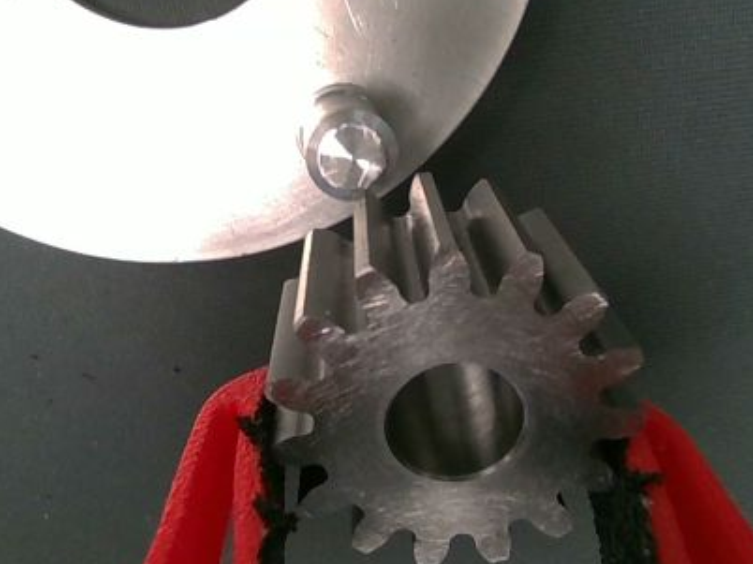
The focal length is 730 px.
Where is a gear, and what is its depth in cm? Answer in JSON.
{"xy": [450, 349], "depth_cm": 7.6}
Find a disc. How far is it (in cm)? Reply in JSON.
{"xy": [100, 135], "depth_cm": 12.8}
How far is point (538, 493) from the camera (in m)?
0.08
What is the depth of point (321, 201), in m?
0.13
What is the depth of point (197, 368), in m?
0.15
